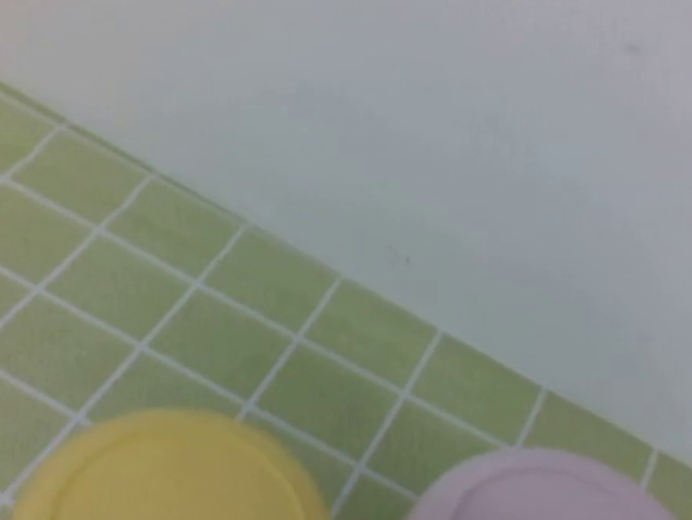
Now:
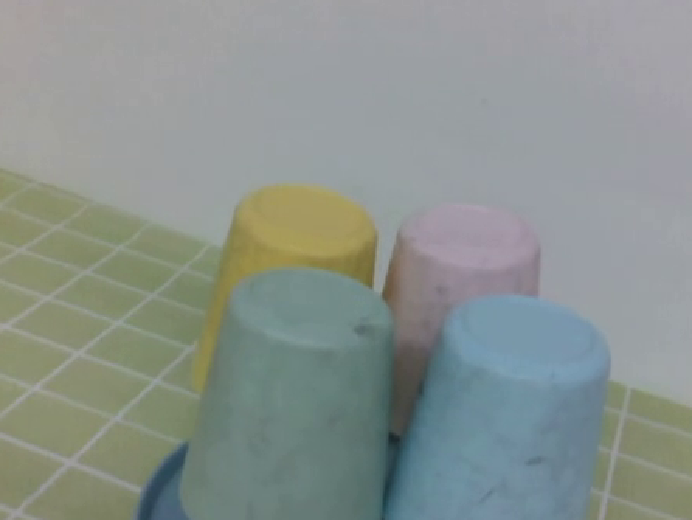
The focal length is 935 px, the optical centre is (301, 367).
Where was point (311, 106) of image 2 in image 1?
[310, 40]
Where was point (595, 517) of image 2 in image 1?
out of view
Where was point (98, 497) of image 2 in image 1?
out of view
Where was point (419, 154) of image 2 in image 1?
[482, 151]
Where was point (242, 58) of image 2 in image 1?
out of view
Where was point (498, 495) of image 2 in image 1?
out of view
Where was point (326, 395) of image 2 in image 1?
out of view
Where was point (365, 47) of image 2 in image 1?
out of view
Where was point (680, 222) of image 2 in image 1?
out of view
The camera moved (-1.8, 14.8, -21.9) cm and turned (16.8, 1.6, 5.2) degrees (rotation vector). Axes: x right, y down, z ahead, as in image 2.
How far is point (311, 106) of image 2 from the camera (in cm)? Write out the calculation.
Same point in image 1: (310, 40)
Lens distortion: small
Corrected for the turn = (310, 40) rotated by (-16.8, -1.6, -5.2) degrees = (268, 328)
Shift in y = 328 - 106 = 222 px
Pixels from centre = 328 - 367 = -39 px
Depth = (focal length * move down - pixels from centre * move ahead) / shift = (935 * 14.8 - (-39) * (-21.9)) / 222 = (13838 - 854.1) / 222 = 12983.9 / 222 = 58.5 cm
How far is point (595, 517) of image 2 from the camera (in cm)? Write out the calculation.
Same point in image 1: out of view, so can't triangulate
Estimated depth ~ 47.9 cm
